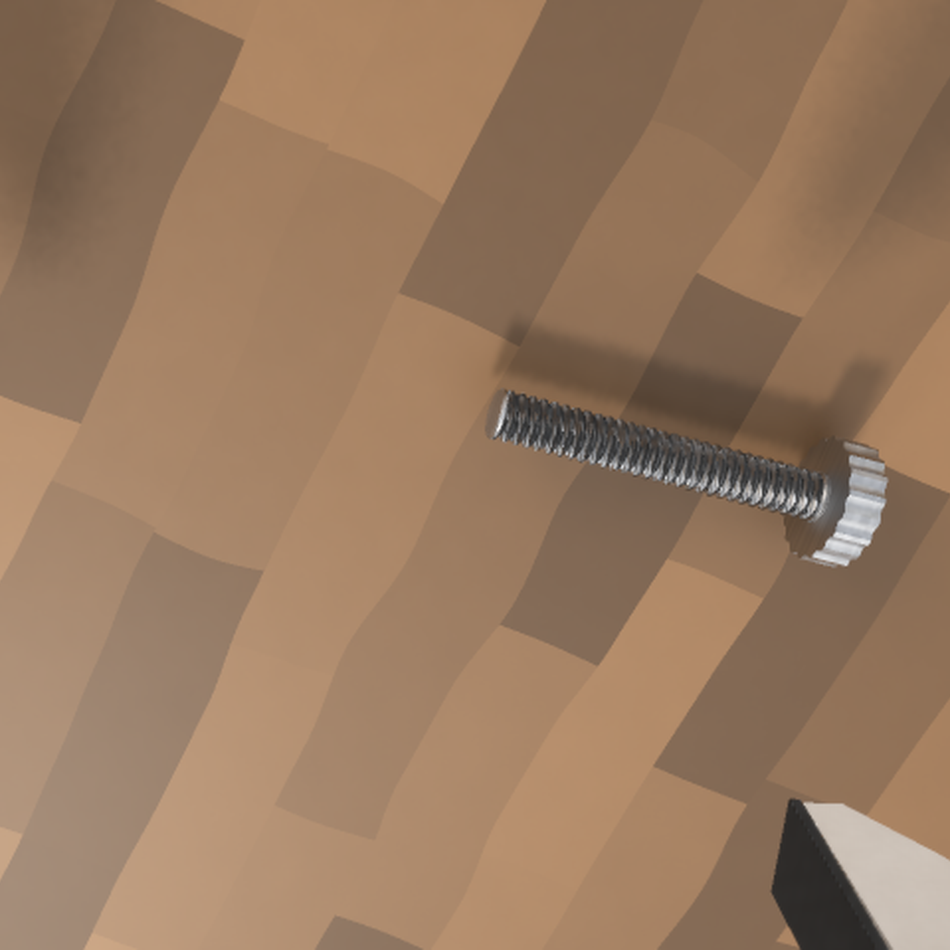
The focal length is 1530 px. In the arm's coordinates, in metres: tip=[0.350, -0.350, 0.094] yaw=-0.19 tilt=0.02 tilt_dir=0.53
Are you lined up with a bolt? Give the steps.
Bolt: pixel (808, 493)
Spot straight below the gripper: (297, 566)
Error right in the picture: about 0.055 m
Error up in the picture: about 0.014 m
Picture right, in the arm's axes = (cos(yaw), sin(yaw)) = (cos(-0.19), sin(-0.19)) = (0.982, -0.189)
Picture up, in the arm's axes = (-sin(yaw), cos(yaw)) = (0.189, 0.982)
Move = error right * picture right + error up * picture up = 0.055 * (0.982, -0.189) + 0.014 * (0.189, 0.982) = (0.057, 0.003) m
Target = tip + move = (0.350, -0.350) + (0.057, 0.003) = (0.407, -0.347) m
Length of the move = sqrt(0.057^2 + 0.003^2) = 0.057 m
Lined up (within 0.02 m)? 0.057 >= 0.02, so no
